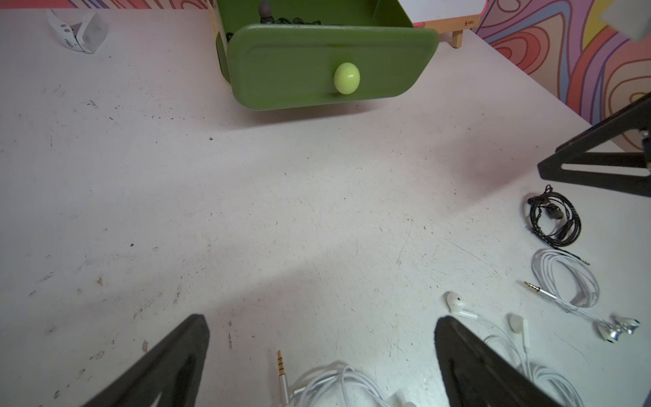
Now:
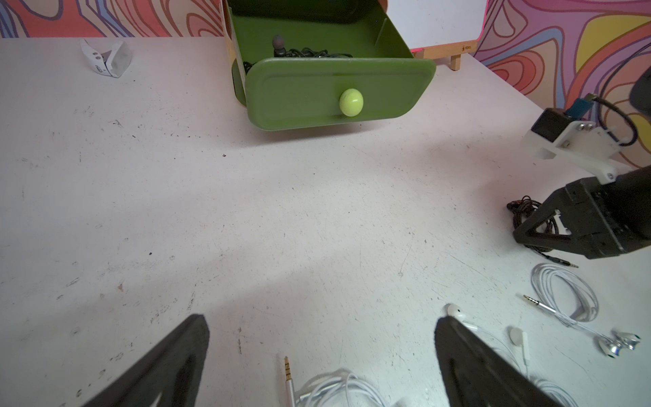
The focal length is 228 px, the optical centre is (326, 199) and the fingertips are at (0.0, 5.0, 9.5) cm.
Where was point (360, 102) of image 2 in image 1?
[357, 78]
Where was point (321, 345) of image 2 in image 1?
[316, 337]
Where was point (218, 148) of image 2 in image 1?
[204, 130]
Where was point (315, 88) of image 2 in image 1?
[306, 61]
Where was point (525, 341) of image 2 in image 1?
[525, 329]
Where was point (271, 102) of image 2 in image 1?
[258, 77]
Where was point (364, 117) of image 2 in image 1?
[361, 96]
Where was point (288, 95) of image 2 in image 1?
[276, 69]
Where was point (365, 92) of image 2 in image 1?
[361, 66]
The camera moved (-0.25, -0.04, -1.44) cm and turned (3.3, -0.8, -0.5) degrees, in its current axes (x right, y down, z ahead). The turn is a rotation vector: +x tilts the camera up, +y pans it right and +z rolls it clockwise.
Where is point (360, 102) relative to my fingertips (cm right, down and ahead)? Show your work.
Match in image 1: (357, 78)
Lens distortion: small
Corrected for the turn = (357, 78) rotated by (-3.3, 0.8, 0.5) degrees = (360, 94)
Shift in y = 94 - 102 = -8 px, too small to triangulate
Depth by eye ~ 22.3 cm
Right of the camera ~ 3.4 cm
Down from the camera ~ -8.9 cm
From the fingertips = (right, down, depth) - fingertips = (3.4, -8.9, 22.3) - (0.0, 5.0, 9.5) = (3.4, -13.9, 12.8) cm
Would closing now pinch that exact spot? no
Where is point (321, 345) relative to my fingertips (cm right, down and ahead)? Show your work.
Match in image 1: (316, 337)
Lens distortion: small, but non-square pixels can throw off triangulation
Depth by eye ~ 19.3 cm
Right of the camera ~ -0.4 cm
Down from the camera ~ 11.5 cm
From the fingertips = (right, down, depth) - fingertips = (-0.4, 11.5, 19.3) - (0.0, 5.0, 9.5) = (-0.4, 6.5, 9.8) cm
Would closing now pinch that exact spot? no
